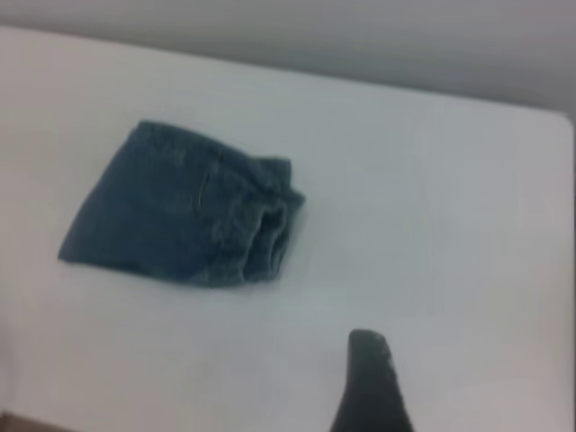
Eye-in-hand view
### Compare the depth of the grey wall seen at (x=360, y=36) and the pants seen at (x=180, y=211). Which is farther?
the grey wall

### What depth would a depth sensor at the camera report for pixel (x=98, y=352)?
23.6 inches

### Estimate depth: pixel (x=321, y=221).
26.7 inches

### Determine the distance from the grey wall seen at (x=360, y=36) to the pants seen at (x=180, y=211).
16.4 inches

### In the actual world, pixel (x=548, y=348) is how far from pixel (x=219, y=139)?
19.1 inches

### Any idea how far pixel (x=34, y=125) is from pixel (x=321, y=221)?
17.2 inches

